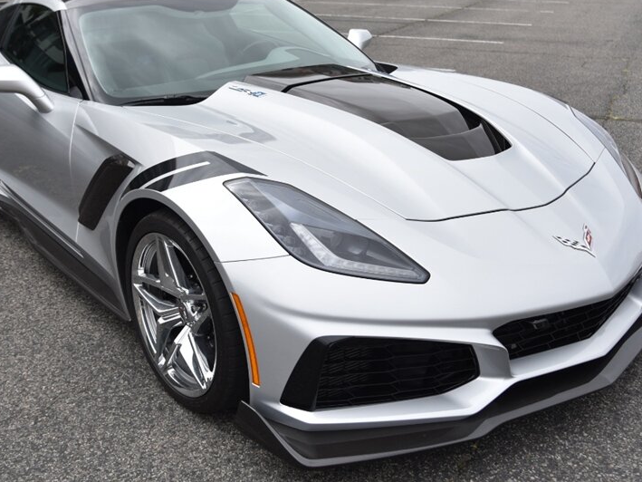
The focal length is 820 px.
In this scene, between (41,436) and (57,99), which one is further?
(57,99)

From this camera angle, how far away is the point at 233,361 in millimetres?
2385

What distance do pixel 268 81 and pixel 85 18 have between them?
90 centimetres

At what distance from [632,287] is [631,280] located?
0.12 meters

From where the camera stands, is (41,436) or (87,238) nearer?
(41,436)

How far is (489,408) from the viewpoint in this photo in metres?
2.22

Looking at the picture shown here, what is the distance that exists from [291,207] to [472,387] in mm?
712

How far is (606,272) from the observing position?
8.06ft

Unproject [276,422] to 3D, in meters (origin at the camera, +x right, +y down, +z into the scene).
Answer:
(-0.12, 0.49, 2.26)

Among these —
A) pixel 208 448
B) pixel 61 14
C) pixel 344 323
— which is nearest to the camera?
pixel 344 323

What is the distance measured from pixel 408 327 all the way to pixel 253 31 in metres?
2.13

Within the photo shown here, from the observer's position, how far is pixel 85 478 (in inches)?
94.8

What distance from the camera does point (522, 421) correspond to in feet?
8.64

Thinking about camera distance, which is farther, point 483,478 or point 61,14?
point 61,14

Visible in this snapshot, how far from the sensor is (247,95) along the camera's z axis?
10.4ft

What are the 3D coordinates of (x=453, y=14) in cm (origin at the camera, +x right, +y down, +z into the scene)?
(245, -421, 1508)

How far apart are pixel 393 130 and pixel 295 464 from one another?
1257mm

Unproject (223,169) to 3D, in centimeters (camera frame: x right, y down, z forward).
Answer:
(-31, -22, 254)

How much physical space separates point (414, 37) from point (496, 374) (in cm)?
997

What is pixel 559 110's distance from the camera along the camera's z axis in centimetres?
366

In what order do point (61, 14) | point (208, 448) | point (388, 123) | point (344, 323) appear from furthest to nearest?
point (61, 14), point (388, 123), point (208, 448), point (344, 323)

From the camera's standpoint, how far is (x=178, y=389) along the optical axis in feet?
8.82

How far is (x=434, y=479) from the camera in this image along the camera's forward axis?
7.88ft
